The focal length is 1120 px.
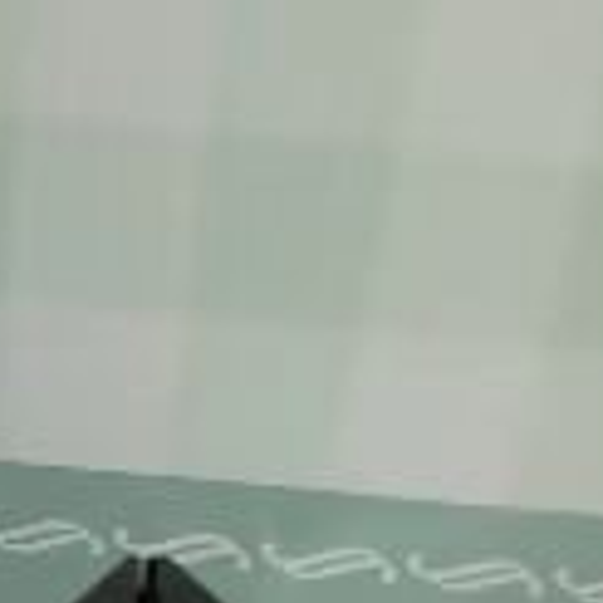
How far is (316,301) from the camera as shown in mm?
269

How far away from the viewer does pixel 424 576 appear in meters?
0.294

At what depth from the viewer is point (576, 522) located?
294 millimetres

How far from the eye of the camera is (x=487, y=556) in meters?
0.295

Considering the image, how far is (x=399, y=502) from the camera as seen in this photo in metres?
0.288

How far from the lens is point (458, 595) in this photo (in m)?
0.296

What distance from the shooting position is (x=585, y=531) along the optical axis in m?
0.295

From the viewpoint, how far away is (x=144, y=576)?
182 mm

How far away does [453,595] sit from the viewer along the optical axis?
0.296 meters
